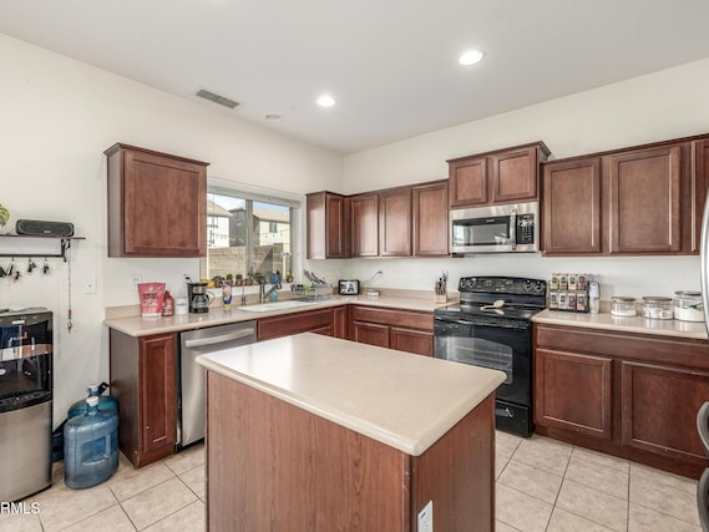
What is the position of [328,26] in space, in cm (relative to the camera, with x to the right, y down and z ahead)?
(-17, -152, 224)

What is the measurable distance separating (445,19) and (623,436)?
2.99 metres

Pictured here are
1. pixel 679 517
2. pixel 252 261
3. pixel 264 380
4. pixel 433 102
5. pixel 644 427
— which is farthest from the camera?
pixel 252 261

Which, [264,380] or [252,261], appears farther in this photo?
[252,261]

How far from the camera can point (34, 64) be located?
95.8 inches

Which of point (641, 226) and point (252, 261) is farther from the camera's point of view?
point (252, 261)

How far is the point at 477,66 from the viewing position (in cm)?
272

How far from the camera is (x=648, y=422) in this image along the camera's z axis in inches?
92.6

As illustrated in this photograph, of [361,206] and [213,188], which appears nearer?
[213,188]

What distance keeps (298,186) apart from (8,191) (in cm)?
263

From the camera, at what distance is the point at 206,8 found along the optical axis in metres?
2.06

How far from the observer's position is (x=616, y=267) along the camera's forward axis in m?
2.99

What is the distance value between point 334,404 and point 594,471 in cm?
236

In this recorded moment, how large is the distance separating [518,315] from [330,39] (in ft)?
8.24

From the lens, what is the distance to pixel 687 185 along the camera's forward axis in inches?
97.2

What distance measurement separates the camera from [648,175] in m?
2.59

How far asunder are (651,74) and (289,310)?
11.8 feet

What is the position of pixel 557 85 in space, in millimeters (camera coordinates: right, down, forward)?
(1729, -1539, 3026)

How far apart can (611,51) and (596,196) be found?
102 centimetres

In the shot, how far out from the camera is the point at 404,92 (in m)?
3.13

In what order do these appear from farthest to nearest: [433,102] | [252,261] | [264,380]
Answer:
1. [252,261]
2. [433,102]
3. [264,380]

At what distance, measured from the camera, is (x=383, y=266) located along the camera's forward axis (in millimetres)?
4525

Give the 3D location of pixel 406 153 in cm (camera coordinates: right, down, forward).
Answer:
(64, -138, 435)
